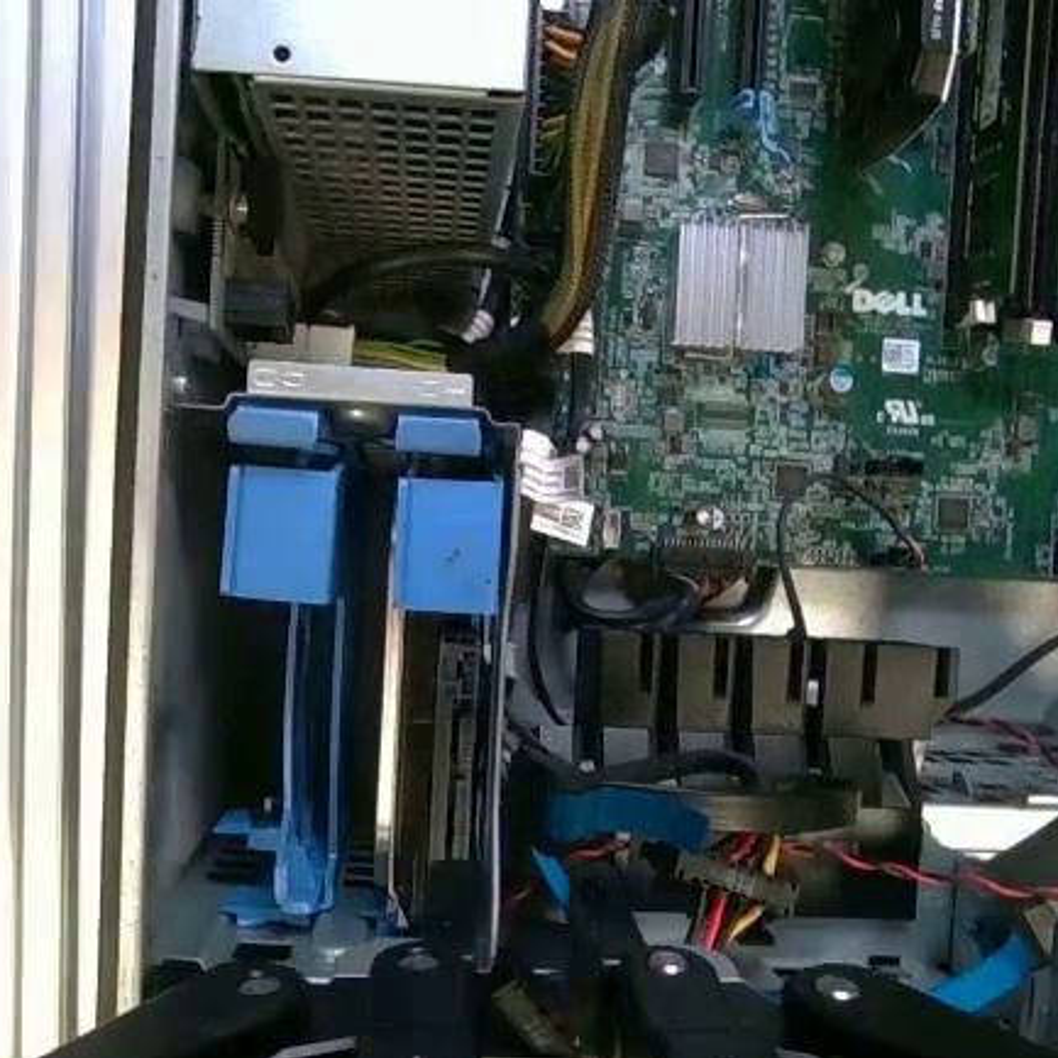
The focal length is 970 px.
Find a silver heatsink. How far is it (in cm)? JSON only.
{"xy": [741, 267], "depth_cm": 32.1}
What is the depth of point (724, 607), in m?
0.341
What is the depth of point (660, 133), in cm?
32.7
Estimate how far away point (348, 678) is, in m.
0.236
